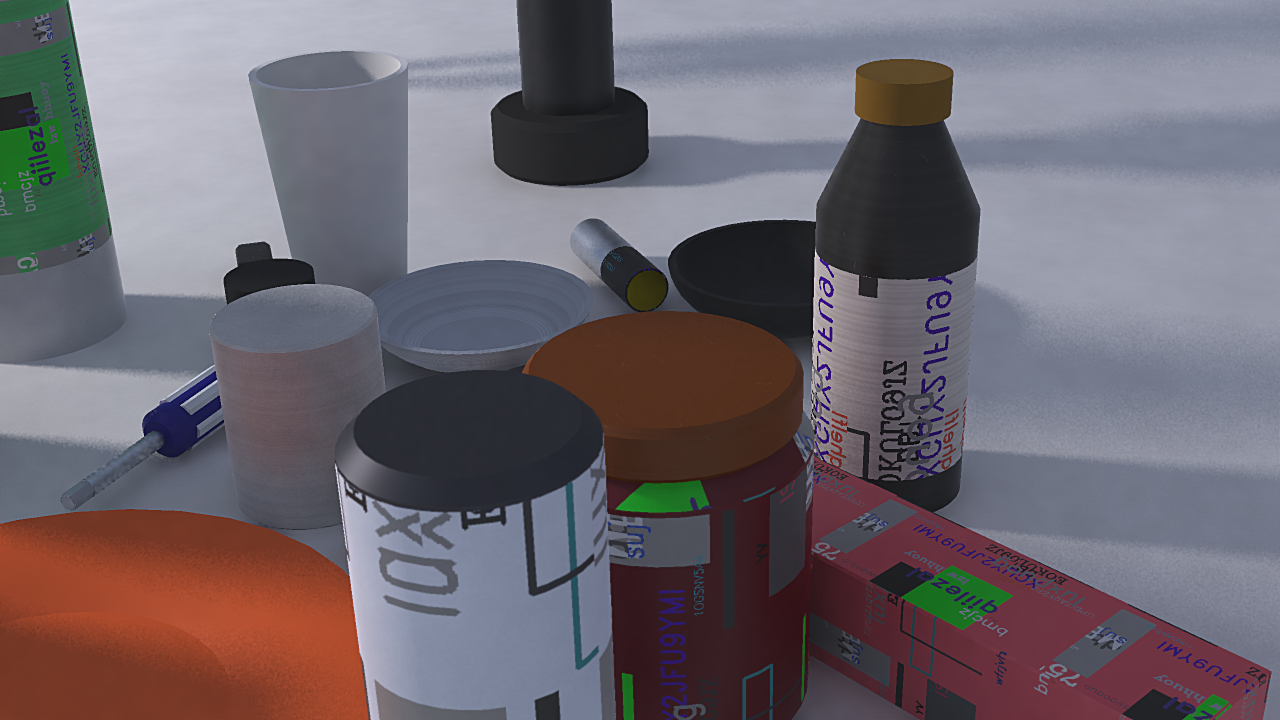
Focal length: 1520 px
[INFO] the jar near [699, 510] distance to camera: 364 mm
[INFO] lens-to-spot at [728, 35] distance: 1124 mm
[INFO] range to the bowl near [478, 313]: 667 mm
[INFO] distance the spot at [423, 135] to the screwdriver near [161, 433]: 402 mm
